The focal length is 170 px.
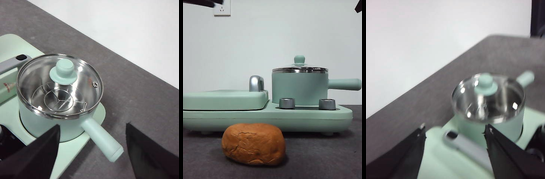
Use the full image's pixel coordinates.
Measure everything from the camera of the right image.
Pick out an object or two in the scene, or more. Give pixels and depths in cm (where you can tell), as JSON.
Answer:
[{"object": "steamer", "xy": [488, 112], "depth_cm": 42.8}, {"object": "lid", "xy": [488, 98]}]

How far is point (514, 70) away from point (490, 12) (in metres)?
0.477

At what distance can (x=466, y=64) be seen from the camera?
0.803 metres

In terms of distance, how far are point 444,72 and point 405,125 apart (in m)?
0.319

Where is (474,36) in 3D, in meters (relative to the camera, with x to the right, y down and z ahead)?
(0.109, -0.298, 0.944)

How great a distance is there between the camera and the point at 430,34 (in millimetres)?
720

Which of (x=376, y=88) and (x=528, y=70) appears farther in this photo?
(x=528, y=70)

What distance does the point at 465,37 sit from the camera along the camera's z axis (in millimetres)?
888

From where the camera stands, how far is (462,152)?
13.17 inches

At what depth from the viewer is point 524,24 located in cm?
136.7

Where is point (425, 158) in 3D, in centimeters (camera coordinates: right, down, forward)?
(-6.0, 13.7, 34.1)

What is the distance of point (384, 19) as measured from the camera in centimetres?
56.5

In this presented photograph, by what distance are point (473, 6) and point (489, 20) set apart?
0.173 m

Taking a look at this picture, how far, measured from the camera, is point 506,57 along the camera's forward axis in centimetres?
78.4

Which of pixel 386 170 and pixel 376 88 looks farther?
pixel 376 88

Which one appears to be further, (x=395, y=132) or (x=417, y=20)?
(x=417, y=20)

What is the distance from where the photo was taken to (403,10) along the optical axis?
23.83 inches

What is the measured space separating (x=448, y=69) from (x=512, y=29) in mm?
715
